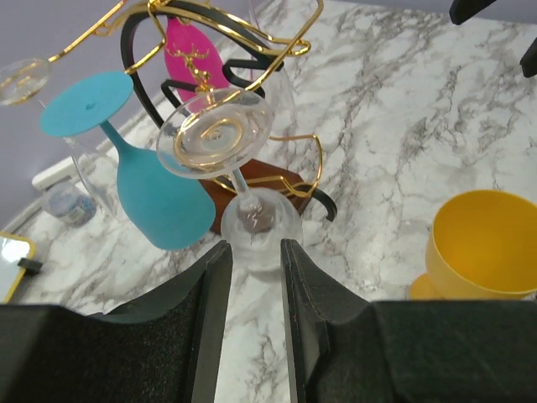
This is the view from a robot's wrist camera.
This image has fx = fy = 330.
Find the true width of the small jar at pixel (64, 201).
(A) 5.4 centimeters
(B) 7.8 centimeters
(A)
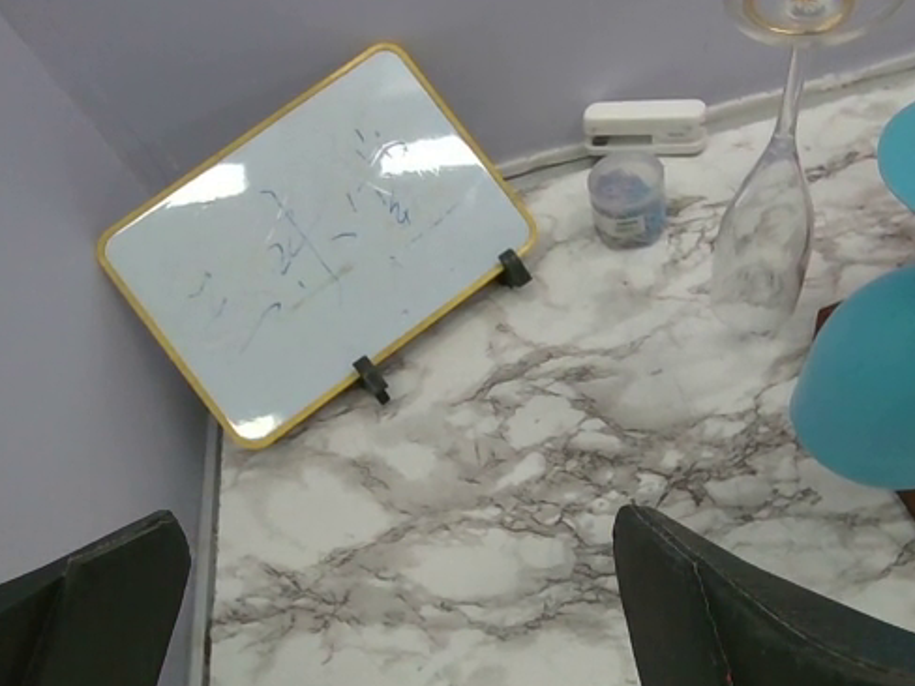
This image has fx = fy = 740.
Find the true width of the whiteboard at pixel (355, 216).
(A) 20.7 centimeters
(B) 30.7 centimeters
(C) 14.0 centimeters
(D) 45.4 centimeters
(A)
